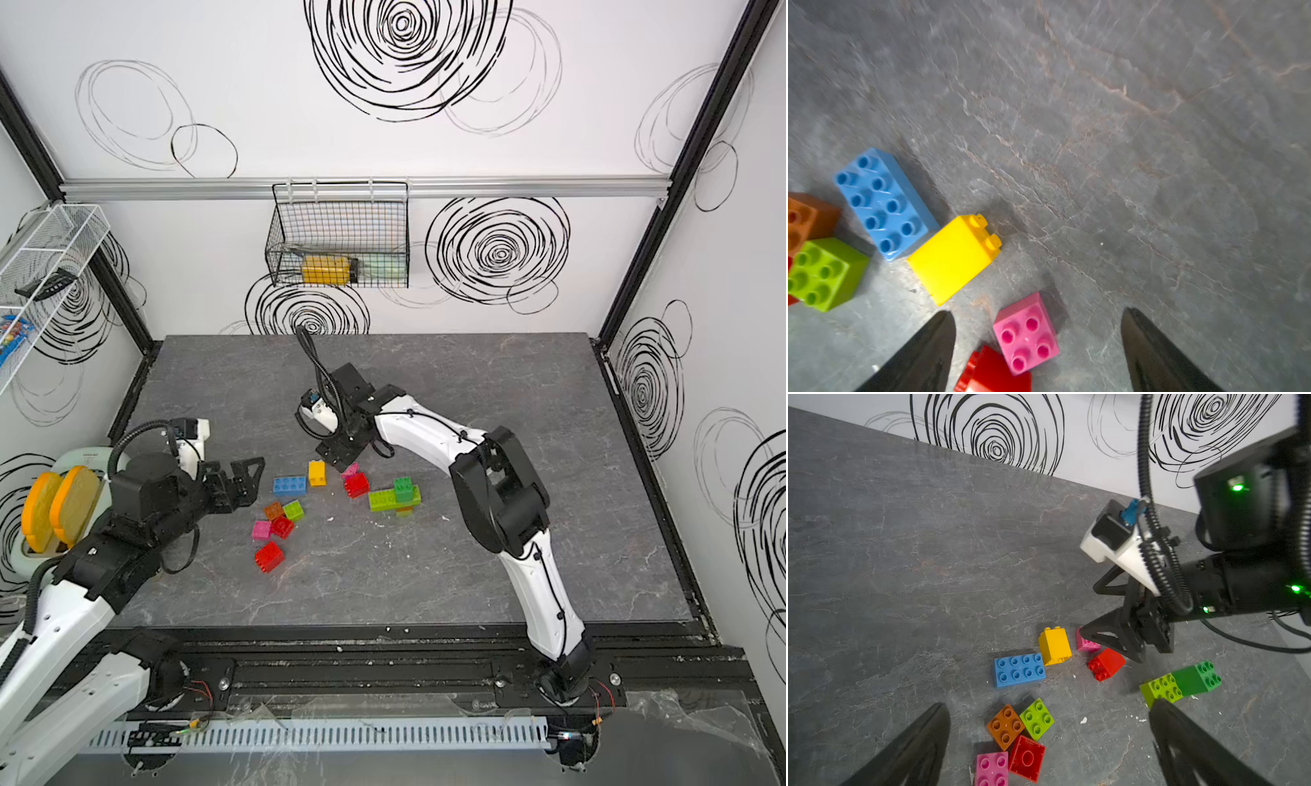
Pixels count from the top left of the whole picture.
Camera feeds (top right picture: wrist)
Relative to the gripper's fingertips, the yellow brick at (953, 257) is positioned 4.9 centimeters left, 0.2 centimeters up and 3.4 centimeters forward.
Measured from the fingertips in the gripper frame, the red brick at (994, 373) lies 2.7 centimeters left, 6.4 centimeters down and 1.2 centimeters forward.
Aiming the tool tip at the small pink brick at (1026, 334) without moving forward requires 0.8 centimeters left and 4.4 centimeters down.
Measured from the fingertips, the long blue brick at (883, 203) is 11.7 centimeters away.
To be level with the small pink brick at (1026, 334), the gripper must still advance 2.3 centimeters.
